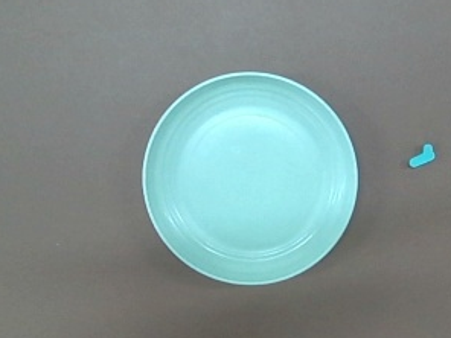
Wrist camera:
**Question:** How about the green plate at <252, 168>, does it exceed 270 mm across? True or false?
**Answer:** false

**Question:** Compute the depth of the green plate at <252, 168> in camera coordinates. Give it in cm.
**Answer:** ~55.9 cm

